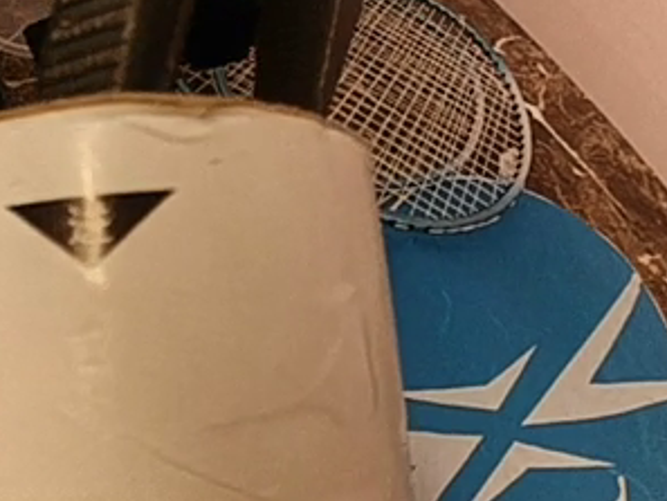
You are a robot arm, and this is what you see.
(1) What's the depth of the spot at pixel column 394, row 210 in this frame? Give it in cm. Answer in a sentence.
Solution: The spot at pixel column 394, row 210 sits about 39.6 cm away.
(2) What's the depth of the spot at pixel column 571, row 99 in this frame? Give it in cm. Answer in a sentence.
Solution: The spot at pixel column 571, row 99 sits about 59.3 cm away.
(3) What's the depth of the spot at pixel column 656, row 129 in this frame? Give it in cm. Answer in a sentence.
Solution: The spot at pixel column 656, row 129 sits about 59.8 cm away.
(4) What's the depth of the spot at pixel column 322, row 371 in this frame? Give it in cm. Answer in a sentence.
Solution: The spot at pixel column 322, row 371 sits about 6.8 cm away.
